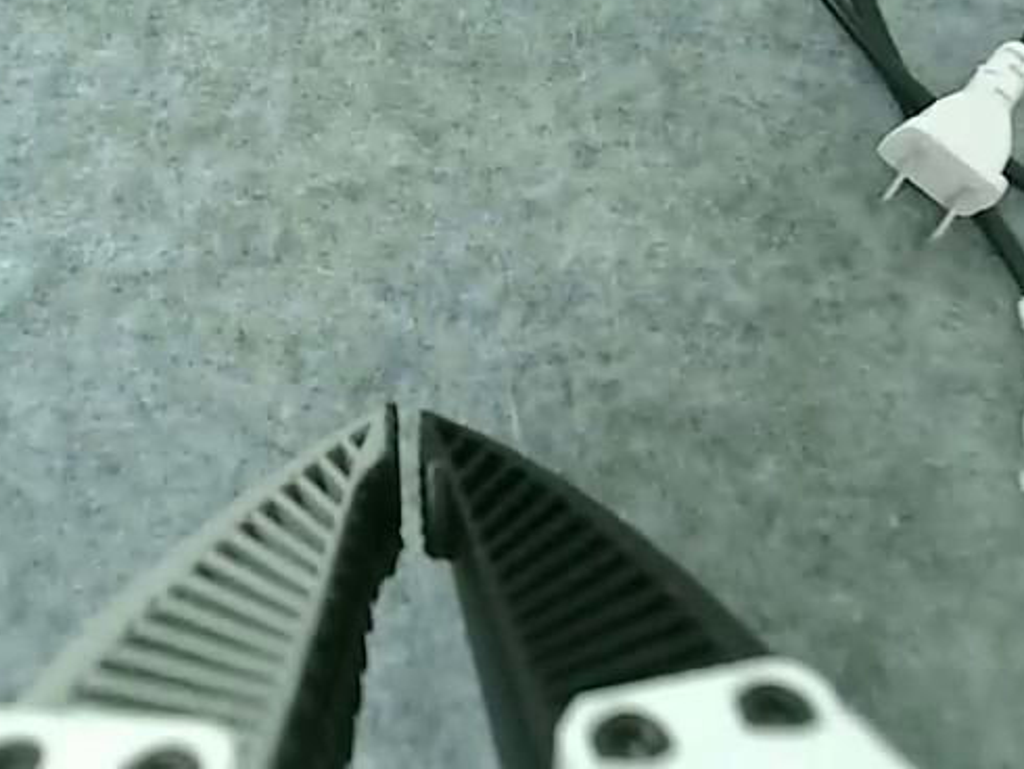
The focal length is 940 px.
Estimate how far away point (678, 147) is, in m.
0.210
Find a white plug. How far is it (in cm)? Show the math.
Position in the image: (953, 147)
Opposite edges: (938, 99), (1007, 187)
Span in the image = sqrt((1007 - 938)**2 + (187 - 99)**2) = 112 px
Physical span ~ 2.2 cm
Depth = focal length * physical span / span in the image = 940 * 2.2 / 112 = 18.5 cm
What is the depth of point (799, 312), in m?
0.197
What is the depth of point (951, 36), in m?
0.224
